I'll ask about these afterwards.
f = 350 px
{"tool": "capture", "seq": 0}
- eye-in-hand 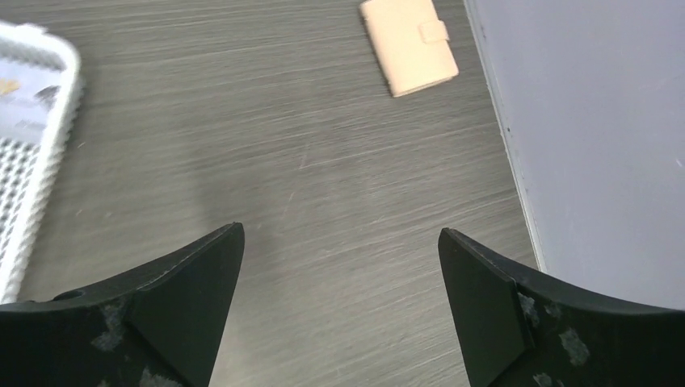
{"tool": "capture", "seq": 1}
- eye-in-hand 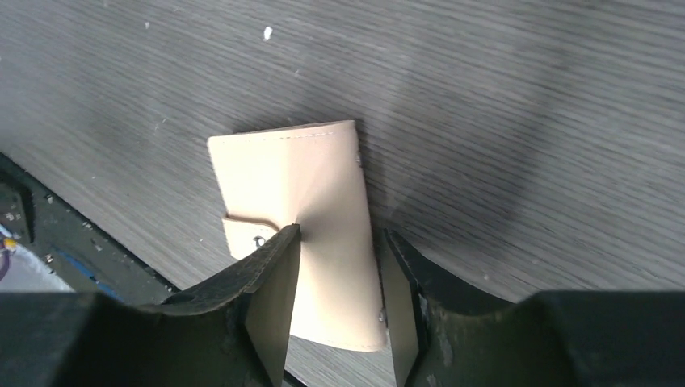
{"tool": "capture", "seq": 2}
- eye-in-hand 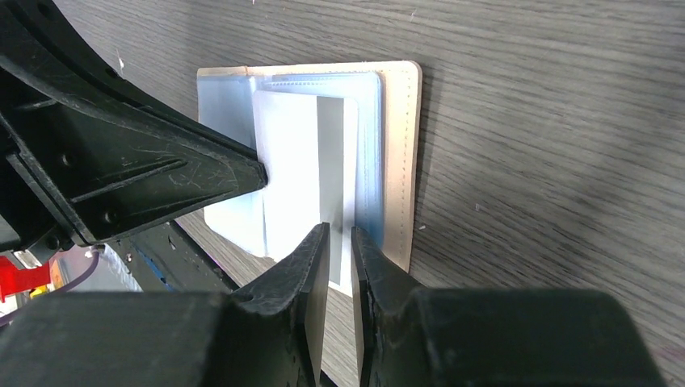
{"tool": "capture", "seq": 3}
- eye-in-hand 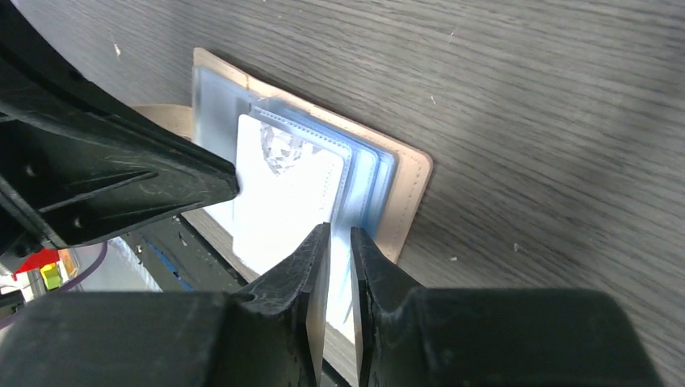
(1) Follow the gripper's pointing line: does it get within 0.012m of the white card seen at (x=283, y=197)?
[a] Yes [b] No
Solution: b
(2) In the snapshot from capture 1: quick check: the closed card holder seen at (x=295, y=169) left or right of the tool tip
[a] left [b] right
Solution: a
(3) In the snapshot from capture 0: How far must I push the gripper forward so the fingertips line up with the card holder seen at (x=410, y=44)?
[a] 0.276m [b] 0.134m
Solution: a
